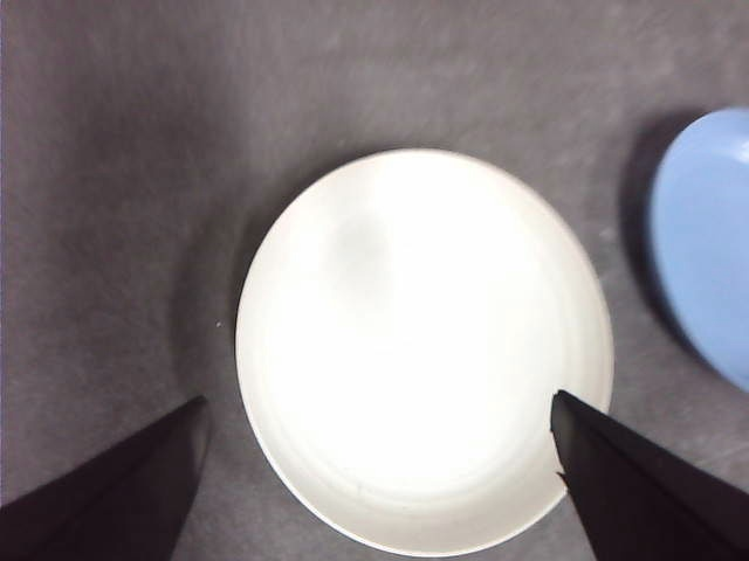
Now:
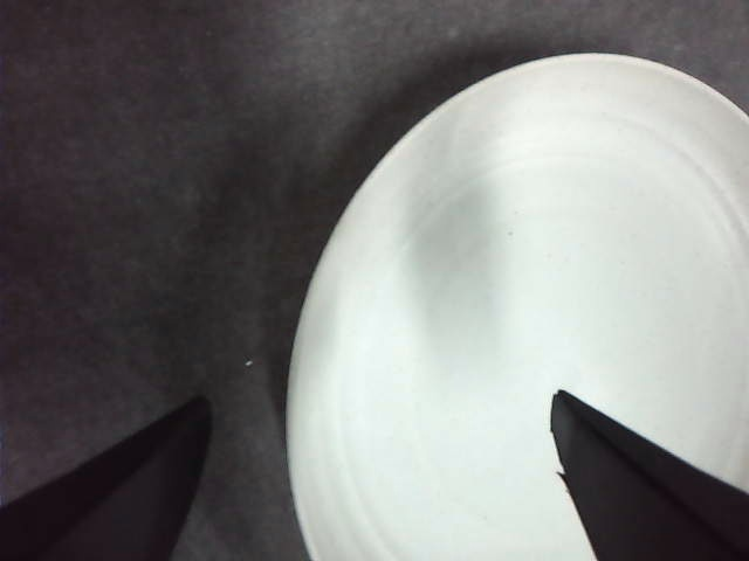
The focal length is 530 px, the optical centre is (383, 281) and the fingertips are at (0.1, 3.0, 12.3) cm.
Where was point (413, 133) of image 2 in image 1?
[320, 182]
